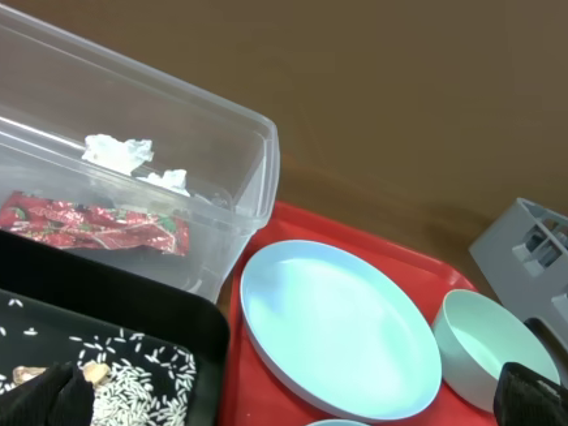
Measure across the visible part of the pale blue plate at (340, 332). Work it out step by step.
True size: about 18.3 cm
Opposite edges: (258, 252), (418, 412)
Size in the image = sqrt((418 - 258)^2 + (412 - 252)^2) = 226 px
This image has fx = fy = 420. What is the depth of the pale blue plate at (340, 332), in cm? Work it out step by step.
Depth = focal length * true size / size in the image = 420 * 18.3 / 226 = 34.0 cm
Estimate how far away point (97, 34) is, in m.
0.51
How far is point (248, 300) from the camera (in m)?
0.34
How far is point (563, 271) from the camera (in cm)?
47.7
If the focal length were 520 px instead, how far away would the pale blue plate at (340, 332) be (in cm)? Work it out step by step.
Depth = focal length * true size / size in the image = 520 * 18.3 / 226 = 42.1 cm
